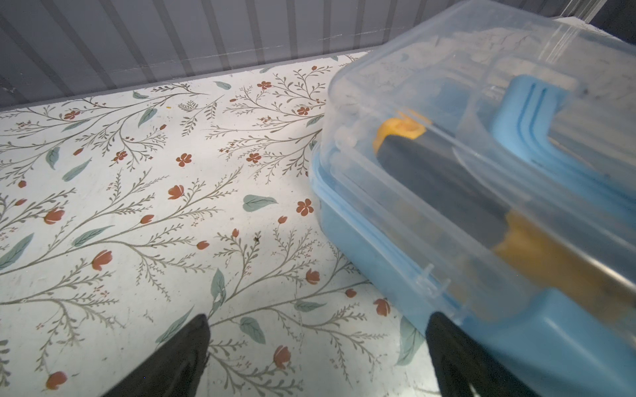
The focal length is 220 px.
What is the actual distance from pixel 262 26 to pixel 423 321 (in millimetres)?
401

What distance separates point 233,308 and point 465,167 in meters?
0.168

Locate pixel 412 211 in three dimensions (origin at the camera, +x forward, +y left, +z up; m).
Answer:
(0.101, -0.043, -0.005)

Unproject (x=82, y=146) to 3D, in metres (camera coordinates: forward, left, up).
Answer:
(0.249, 0.264, 0.055)

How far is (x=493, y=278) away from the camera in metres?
0.087

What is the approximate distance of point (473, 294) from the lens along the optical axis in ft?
0.304

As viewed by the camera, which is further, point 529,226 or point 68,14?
point 68,14

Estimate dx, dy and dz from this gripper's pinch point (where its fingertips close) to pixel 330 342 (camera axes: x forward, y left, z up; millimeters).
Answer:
(61, -9, -42)

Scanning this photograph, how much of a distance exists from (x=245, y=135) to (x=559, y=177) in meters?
0.256

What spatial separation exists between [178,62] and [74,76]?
138mm

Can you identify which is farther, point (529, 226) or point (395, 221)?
point (395, 221)

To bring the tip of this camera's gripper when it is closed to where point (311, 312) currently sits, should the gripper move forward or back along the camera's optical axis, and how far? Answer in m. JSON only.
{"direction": "forward", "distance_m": 0.070}

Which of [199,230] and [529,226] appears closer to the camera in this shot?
[529,226]

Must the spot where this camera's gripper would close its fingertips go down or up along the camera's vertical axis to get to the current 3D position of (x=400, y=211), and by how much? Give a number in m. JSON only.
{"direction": "up", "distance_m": 0.045}

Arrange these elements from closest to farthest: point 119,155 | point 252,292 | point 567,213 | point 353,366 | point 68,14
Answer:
point 567,213
point 353,366
point 252,292
point 119,155
point 68,14

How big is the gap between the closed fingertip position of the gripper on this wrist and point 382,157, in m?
0.079

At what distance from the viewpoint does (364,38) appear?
15.50 inches

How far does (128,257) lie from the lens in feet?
0.607

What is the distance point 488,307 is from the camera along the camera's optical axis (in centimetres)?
9.0

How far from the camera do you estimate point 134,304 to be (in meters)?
0.166

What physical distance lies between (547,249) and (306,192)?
6.72 inches

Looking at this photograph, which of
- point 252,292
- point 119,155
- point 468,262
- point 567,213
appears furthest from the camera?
point 119,155

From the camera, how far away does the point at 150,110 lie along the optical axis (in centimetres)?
28.3

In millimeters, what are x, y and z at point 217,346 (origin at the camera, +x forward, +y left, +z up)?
(153, 69, -95)

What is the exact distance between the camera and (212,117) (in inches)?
10.82

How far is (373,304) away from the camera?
0.167m

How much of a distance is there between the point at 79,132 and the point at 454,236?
1.263 ft
